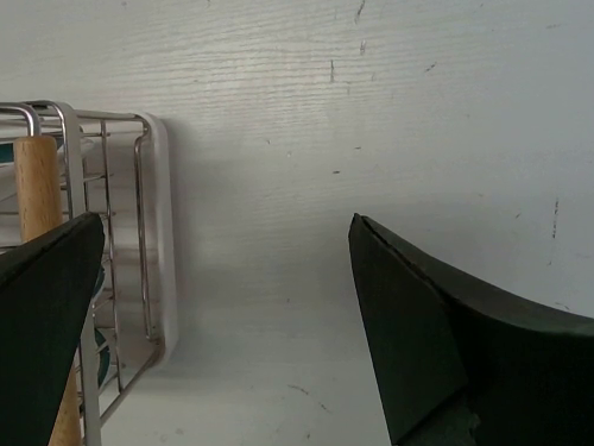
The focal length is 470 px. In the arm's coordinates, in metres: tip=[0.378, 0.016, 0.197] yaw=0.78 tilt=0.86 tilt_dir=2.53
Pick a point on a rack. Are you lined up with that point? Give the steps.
Rack: pixel (119, 181)
Going straight down, the gripper lands at: (288, 185)
Offset right in the image ≈ -0.122 m
Offset up in the image ≈ 0.002 m
Image right, in the arm's axes = (cos(yaw), sin(yaw)) = (cos(0.78), sin(0.78)) = (0.711, 0.703)
Image up, in the arm's axes = (-sin(yaw), cos(yaw)) = (-0.703, 0.711)
Move = offset right · image right + offset up · image up = -0.122 · (0.711, 0.703) + 0.002 · (-0.703, 0.711) = (-0.088, -0.084) m
Target = tip + move = (0.378, 0.016) + (-0.088, -0.084) = (0.290, -0.068) m
Distance to move = √((-0.088)² + (-0.084)²) = 0.122 m
Lined up (within 0.02 m)? 0.122 ≥ 0.02, so no
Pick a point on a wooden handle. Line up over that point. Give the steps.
Wooden handle: pixel (37, 171)
Going straight down, the gripper lands at: (288, 185)
Offset right in the image ≈ -0.072 m
Offset up in the image ≈ 0.016 m
Image right, in the arm's axes = (cos(yaw), sin(yaw)) = (cos(0.78), sin(0.78)) = (0.711, 0.703)
Image up, in the arm's axes = (-sin(yaw), cos(yaw)) = (-0.703, 0.711)
Move = offset right · image right + offset up · image up = -0.072 · (0.711, 0.703) + 0.016 · (-0.703, 0.711) = (-0.062, -0.039) m
Target = tip + move = (0.378, 0.016) + (-0.062, -0.039) = (0.316, -0.023) m
Distance to move = √((-0.062)² + (-0.039)²) = 0.073 m
Already lined up (within 0.02 m)? 0.073 ≥ 0.02, so no
